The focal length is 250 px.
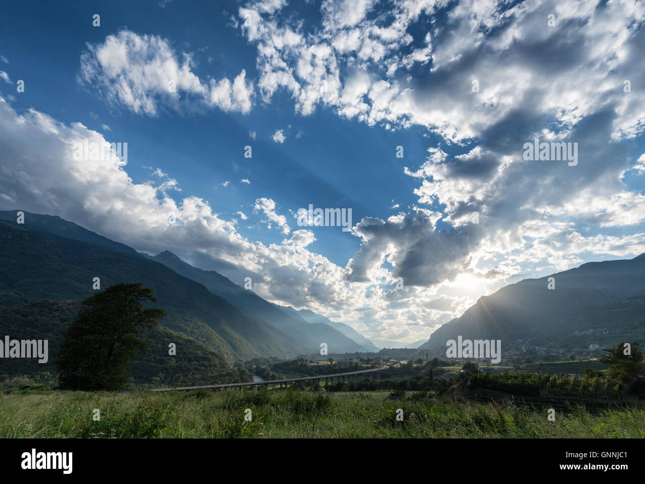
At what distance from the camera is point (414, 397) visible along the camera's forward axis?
1449 inches

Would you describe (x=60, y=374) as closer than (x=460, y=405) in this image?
No

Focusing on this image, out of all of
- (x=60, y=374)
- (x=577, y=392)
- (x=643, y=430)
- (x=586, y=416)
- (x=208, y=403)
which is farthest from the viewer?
(x=577, y=392)

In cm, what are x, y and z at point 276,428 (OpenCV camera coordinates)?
(-141, 578, 785)

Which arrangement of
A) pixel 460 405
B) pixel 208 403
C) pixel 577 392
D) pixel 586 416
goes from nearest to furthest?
pixel 586 416, pixel 208 403, pixel 460 405, pixel 577 392

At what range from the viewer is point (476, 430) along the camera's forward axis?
7341mm

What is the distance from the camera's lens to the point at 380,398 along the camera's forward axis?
18.3 metres

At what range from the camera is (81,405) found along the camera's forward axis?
32.3ft

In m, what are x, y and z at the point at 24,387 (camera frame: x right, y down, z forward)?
(-31.86, 15.42, 27.23)

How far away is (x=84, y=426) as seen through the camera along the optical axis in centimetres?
616

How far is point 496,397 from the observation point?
4231cm

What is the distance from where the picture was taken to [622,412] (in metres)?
9.06

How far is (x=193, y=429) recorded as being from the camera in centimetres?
664

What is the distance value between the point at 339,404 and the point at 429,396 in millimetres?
40111

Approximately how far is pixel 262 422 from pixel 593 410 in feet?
120

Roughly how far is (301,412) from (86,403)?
8.69 metres

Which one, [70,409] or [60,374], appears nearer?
[70,409]

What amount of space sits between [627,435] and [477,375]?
54520 millimetres

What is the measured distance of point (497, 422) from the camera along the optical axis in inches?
314

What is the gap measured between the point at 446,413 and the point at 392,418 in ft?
13.3

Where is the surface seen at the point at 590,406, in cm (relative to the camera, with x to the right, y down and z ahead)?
(3191, 1943, 2959)

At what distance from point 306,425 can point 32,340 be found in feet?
355
